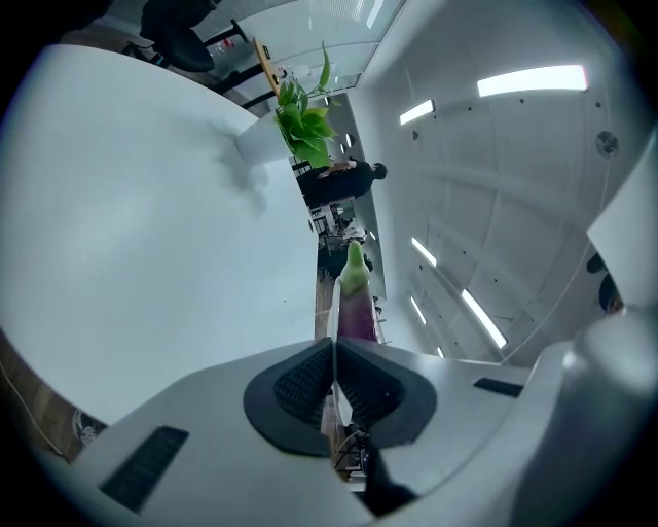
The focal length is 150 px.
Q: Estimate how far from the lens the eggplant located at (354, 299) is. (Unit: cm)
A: 12.8
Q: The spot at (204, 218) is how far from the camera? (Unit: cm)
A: 15.5
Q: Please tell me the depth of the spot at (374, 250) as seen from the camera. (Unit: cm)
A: 537.8
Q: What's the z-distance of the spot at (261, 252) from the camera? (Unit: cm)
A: 27.4
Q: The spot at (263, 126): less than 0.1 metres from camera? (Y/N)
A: N
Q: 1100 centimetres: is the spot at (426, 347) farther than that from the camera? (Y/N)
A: N
